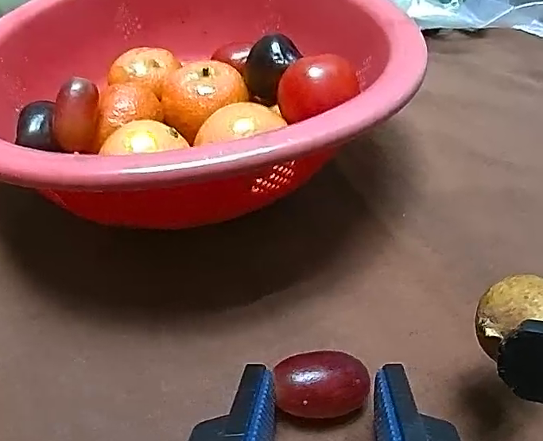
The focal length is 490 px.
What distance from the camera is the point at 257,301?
0.535 ft

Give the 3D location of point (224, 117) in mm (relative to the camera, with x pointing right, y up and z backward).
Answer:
(-17, 37, -175)

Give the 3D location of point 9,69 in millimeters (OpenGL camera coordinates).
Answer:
(-122, 71, -196)

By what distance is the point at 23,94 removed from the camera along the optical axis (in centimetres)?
20.5

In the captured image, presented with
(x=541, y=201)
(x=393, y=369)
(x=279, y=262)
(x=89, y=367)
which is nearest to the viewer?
(x=393, y=369)

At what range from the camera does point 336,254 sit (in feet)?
0.586

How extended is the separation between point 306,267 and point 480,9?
0.227 meters

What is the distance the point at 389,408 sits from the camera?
0.324 ft

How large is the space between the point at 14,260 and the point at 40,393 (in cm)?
6.1

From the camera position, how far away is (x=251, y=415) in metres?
0.098

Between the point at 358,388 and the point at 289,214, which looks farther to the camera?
the point at 289,214

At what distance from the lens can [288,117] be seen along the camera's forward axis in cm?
18.0

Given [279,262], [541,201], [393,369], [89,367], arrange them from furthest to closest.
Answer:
1. [541,201]
2. [279,262]
3. [89,367]
4. [393,369]

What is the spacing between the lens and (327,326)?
15.7cm

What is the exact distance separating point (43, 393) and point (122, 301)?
0.138ft

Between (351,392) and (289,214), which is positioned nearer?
(351,392)

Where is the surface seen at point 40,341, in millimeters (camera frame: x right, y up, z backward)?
(-79, -39, -149)

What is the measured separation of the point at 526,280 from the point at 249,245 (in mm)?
100

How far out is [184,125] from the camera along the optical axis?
196 millimetres

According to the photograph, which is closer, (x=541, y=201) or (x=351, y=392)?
(x=351, y=392)

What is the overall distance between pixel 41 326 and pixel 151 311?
40 millimetres

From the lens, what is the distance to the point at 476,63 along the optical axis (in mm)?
299

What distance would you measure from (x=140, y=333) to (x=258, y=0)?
0.186 metres
